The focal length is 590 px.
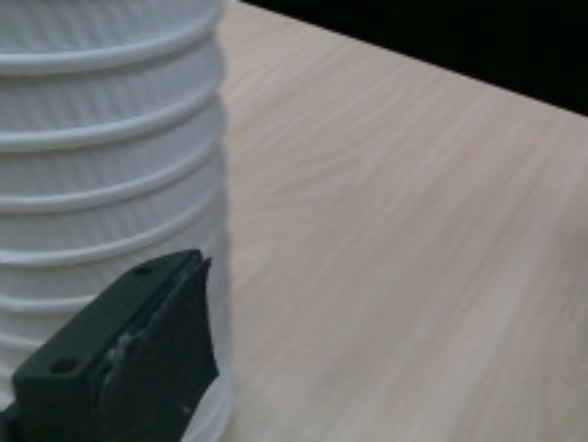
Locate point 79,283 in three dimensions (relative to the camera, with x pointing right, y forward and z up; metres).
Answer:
(-0.049, 0.145, -0.015)

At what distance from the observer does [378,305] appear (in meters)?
0.282

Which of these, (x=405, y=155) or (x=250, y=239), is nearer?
(x=250, y=239)

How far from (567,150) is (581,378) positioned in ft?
0.746

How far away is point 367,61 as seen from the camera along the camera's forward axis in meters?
0.530

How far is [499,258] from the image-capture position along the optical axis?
1.040ft

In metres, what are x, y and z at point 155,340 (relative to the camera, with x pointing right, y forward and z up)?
(-0.017, 0.078, -0.015)

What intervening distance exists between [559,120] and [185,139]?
1.348 ft

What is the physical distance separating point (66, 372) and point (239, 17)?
1.837 feet

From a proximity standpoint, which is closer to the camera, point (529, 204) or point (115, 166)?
point (115, 166)

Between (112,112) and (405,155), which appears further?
(405,155)

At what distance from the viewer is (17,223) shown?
13.4cm

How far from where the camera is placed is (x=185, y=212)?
6.04 inches

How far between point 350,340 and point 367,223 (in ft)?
0.296

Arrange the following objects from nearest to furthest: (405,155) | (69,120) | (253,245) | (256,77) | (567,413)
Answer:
(69,120) < (567,413) < (253,245) < (405,155) < (256,77)

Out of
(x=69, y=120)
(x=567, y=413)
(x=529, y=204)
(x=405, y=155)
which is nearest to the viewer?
(x=69, y=120)

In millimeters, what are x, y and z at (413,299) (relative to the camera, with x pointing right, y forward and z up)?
(60, 287, -39)

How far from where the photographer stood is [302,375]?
9.73 inches

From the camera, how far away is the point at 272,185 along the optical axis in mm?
359

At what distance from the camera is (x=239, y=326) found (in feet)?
0.880

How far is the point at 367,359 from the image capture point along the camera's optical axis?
256 mm

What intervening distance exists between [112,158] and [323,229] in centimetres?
20.5
